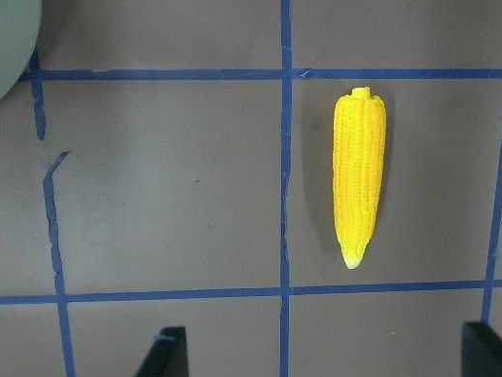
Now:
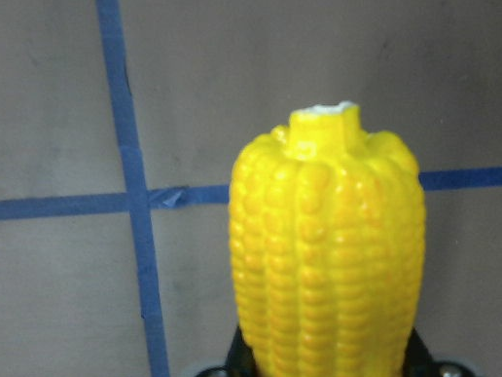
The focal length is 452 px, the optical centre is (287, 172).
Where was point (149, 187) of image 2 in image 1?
[293, 67]
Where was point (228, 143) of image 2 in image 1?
[333, 47]
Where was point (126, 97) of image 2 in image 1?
[288, 22]
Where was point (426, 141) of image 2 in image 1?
[426, 53]
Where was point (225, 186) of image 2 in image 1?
[329, 69]
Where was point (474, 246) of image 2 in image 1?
[447, 109]
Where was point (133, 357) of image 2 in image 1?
[273, 158]
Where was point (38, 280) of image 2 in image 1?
[232, 112]
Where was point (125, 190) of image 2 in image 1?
[281, 68]
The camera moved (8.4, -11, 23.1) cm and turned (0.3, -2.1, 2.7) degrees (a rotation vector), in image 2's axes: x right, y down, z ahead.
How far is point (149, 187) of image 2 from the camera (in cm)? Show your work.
Match in image 1: (293, 67)
Lens distortion: small
Without the rotation = (293, 67) rotated by (-0.3, 2.1, -2.7) degrees = (305, 69)
Shift in x = 305 - 149 = 156 px
Pixels from centre = 305 - 287 = 18 px
Depth = (focal length * move right - pixels from centre * move ahead) / shift = (452 * 8.4 - 18 * 23.1) / 156 = (3796.8 - 415.8) / 156 = 3381 / 156 = 21.7 cm
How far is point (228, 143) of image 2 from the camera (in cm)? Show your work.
Match in image 1: (333, 47)
Lens distortion: small
Without the rotation = (333, 47) rotated by (-0.3, 2.1, -2.7) degrees = (344, 47)
Shift in x = 344 - 228 = 116 px
Pixels from centre = 344 - 287 = 57 px
Depth = (focal length * move right - pixels from centre * move ahead) / shift = (452 * 8.4 - 57 * 23.1) / 116 = (3796.8 - 1316.7) / 116 = 2480.1 / 116 = 21.4 cm
